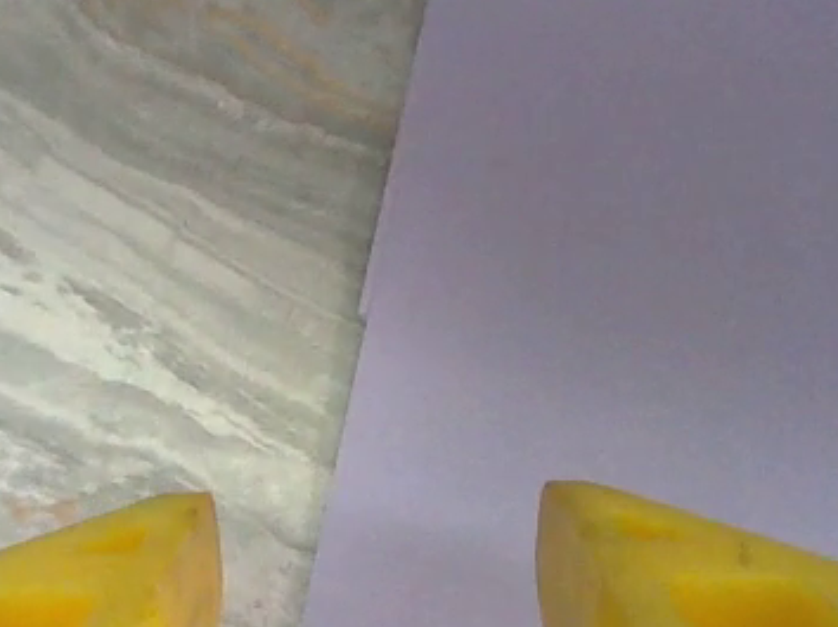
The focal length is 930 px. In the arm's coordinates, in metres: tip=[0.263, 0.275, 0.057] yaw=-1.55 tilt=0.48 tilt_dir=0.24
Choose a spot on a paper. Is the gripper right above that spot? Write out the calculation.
Paper: at (753, 223)
Spot straight below the gripper: (412, 430)
Error right in the image ≈ 0.049 m
Error up in the image ≈ 0.030 m
Image right, in the arm's axes = (cos(yaw), sin(yaw)) = (cos(-1.55), sin(-1.55)) = (0.021, -1.000)
Image up, in the arm's axes = (-sin(yaw), cos(yaw)) = (1.000, 0.021)
Move = error right × image right + error up × image up = 0.049 × (0.021, -1.000) + 0.030 × (1.000, 0.021) = (0.031, -0.048) m
Goal = tip + move = (0.263, 0.275) + (0.031, -0.048) = (0.294, 0.227) m
Length of the move = √(0.031² + (-0.048)²) = 0.057 m
Lined up (within 0.02 m)? 0.057 ≥ 0.02, so no
